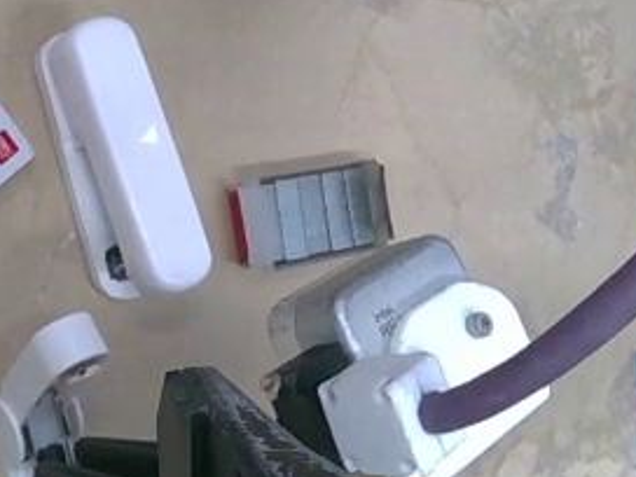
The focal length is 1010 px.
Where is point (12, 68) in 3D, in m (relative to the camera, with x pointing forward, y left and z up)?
(0.369, 0.116, 0.065)

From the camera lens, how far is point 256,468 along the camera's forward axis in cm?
10.4

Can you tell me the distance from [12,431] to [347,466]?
0.598ft

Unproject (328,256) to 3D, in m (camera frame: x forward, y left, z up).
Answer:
(0.462, -0.002, -0.008)

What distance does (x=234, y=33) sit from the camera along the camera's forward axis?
17.30 inches

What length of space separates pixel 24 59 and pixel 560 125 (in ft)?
1.026

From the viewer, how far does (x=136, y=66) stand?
0.360 m

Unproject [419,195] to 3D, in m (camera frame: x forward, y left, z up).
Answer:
(0.508, -0.045, 0.021)

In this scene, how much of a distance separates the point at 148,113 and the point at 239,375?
5.13 inches

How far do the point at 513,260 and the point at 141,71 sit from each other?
0.256 m

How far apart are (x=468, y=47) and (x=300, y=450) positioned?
0.446 meters

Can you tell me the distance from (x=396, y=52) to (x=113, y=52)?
18.4 cm

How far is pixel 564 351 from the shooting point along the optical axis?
17.7 centimetres

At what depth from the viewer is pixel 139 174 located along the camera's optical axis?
0.354 meters

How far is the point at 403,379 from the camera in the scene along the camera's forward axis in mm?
186

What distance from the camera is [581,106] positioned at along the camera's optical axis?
1.939 feet

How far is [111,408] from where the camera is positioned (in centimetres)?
39.2

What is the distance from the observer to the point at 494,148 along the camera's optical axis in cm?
54.4
